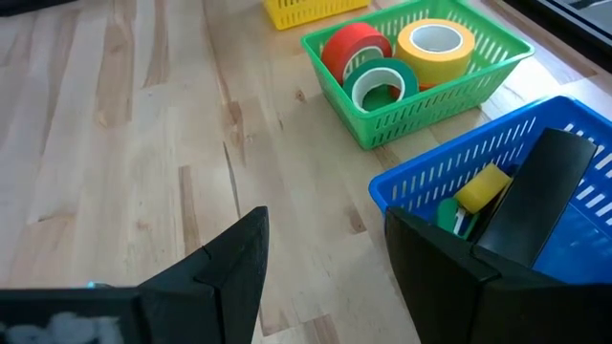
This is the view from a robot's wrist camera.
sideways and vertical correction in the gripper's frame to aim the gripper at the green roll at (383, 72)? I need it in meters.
You'd move 0.055 m right and 0.041 m up.

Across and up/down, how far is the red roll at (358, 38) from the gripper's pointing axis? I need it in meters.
It's 0.034 m right and 0.067 m up.

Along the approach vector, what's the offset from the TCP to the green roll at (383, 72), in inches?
About 6.8 in, forward only.

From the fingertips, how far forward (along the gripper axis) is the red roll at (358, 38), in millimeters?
Close to 180 mm.

